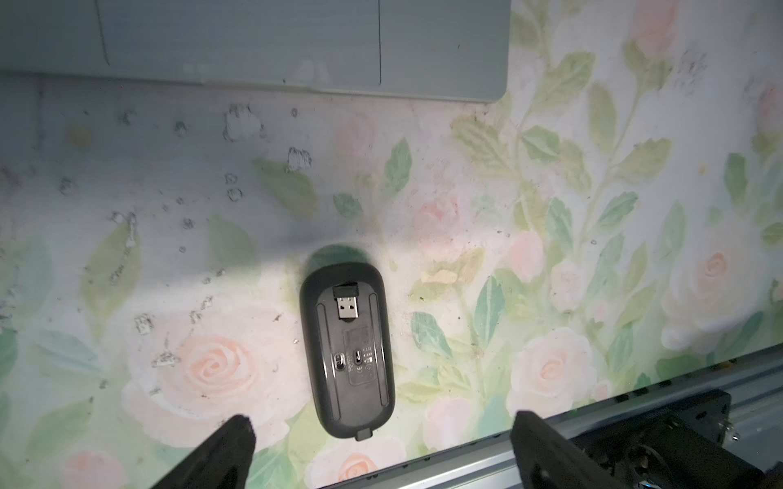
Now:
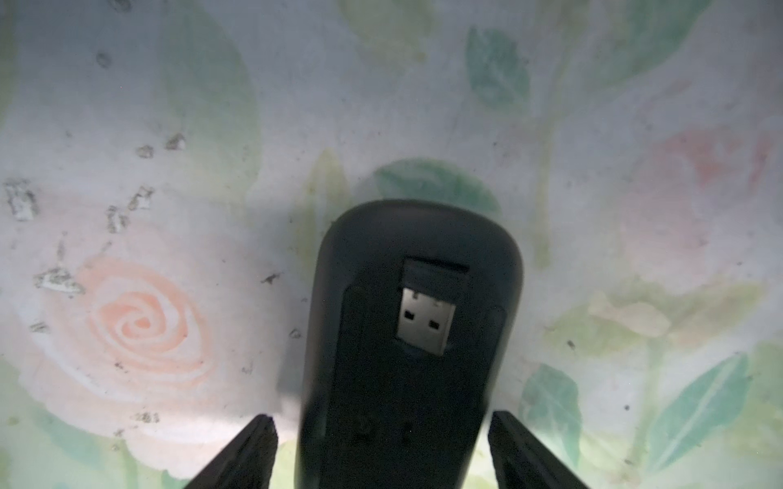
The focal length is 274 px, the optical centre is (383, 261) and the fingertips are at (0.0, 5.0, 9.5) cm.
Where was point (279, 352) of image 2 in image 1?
[290, 354]
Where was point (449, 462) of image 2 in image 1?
[382, 366]
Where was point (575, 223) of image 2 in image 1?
[400, 249]
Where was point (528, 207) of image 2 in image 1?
[379, 249]
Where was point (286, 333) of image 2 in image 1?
[291, 342]
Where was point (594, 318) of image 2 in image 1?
[425, 283]
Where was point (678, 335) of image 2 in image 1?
[462, 278]
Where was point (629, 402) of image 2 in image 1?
[459, 315]
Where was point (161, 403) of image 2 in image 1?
[231, 409]
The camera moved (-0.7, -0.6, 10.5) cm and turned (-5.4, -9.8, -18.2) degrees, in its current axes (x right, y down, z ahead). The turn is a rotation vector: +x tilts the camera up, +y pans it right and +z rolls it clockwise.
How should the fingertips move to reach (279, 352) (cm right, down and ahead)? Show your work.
Match in image 1: (290, 354)
Lens distortion: small, but non-square pixels can throw off triangulation
Estimated depth ≈ 9.4 cm
Right of the camera ≈ -3.5 cm
Down from the camera ≈ 2.9 cm
From the fingertips = (right, down, depth) - fingertips = (-3.5, 2.9, 9.4) - (0.0, 5.0, 9.5) = (-3.5, -2.1, -0.1) cm
Between the fingers? no
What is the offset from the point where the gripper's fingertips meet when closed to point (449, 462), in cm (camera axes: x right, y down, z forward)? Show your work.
Match in image 1: (382, 366)
Lens distortion: small
With the camera's turn undone = (382, 366) rotated by (5.4, 9.8, 18.2) degrees = (400, 340)
Disparity in y = 340 - 462 = -122 px
Pixels from centre = 340 - 261 = 79 px
Depth = (focal length · move down - pixels from centre · move ahead) / disparity = (274 · (-0.6) - 79 · 10.5) / (-122) = (-164.4 - 829.5) / (-122) = -993.9 / (-122) = 8.1 cm
Right of the camera ≈ 2.0 cm
Down from the camera ≈ 5.6 cm
From the fingertips = (right, down, depth) - fingertips = (2.0, 5.6, 8.1) - (0.0, 5.0, 9.5) = (2.0, 0.6, -1.4) cm
Between the fingers? yes
